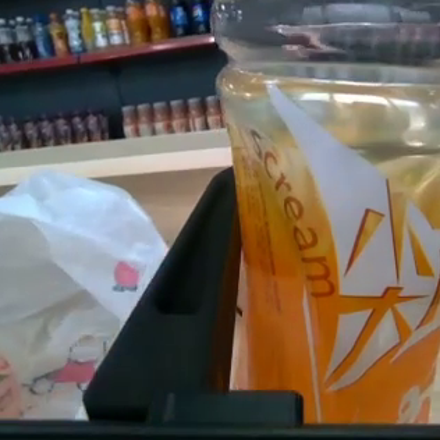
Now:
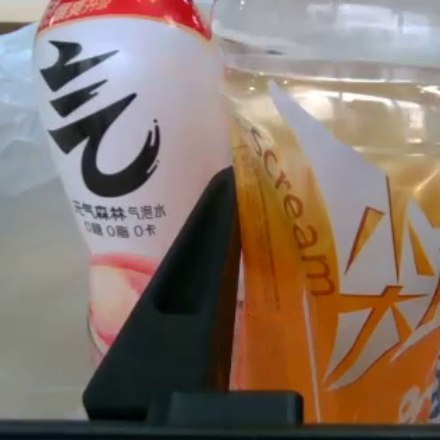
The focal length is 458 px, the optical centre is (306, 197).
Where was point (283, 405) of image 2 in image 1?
on the gripper
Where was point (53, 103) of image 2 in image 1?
out of view
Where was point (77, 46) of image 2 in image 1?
out of view
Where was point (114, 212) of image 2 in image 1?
out of view
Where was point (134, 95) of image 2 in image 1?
out of view
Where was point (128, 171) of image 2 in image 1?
out of view
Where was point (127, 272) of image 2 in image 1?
out of view
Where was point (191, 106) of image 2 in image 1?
out of view
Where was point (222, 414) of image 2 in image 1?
on the gripper
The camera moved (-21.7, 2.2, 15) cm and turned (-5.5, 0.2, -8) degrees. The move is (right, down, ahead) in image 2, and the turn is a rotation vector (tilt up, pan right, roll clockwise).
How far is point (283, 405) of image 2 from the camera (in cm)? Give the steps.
In image 1: it moves with the camera, so can't triangulate
Depth by eye ≈ 6.2 cm
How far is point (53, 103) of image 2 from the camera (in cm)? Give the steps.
In image 1: out of view, so can't triangulate
Depth by eye ≈ 14.3 cm
